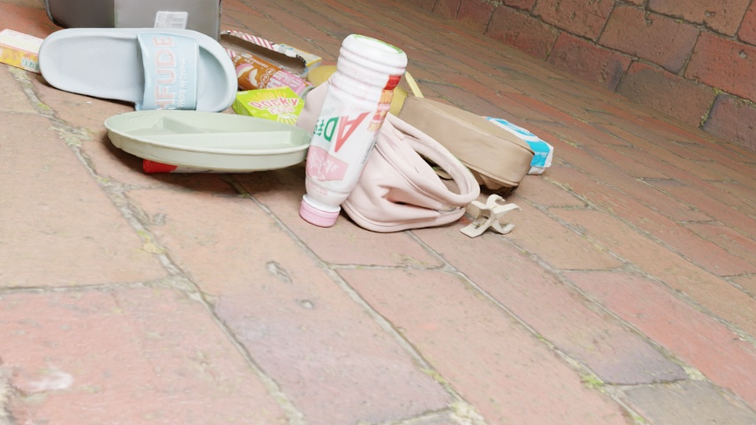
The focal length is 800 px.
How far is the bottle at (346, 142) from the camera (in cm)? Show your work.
Opposite edges: (379, 41), (307, 222)
Physical size across the line of sight ≈ 20.0 cm
Size in pixels = √((379 − 307)² + (222 − 41)²) = 195 px
Distance = focal length × physical size / size in pixels = 800 × 20.0 / 195 = 82.1 cm
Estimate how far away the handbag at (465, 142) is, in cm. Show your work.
Opposite edges: (403, 102), (526, 175)
Physical size across the line of sight ≈ 20.7 cm
Size in pixels = √((526 − 403)² + (175 − 102)²) = 143 px
Distance = focal length × physical size / size in pixels = 800 × 20.7 / 143 = 115.8 cm
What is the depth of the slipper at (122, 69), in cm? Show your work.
Opposite edges: (38, 64), (235, 72)
Physical size across the line of sight ≈ 24.0 cm
Size in pixels = √((235 − 38)² + (72 − 64)²) = 197 px
Distance = focal length × physical size / size in pixels = 800 × 24.0 / 197 = 97.5 cm
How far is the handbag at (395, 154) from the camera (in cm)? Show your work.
Opposite edges: (300, 112), (462, 216)
Physical size across the line of sight ≈ 23.2 cm
Size in pixels = √((462 − 300)² + (216 − 112)²) = 193 px
Distance = focal length × physical size / size in pixels = 800 × 23.2 / 193 = 96.2 cm
